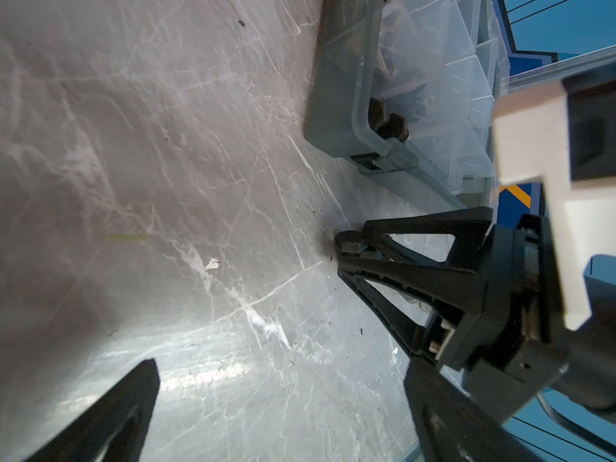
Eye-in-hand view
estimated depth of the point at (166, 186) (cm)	11.7
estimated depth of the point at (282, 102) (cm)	16.4
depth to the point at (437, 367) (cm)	15.2
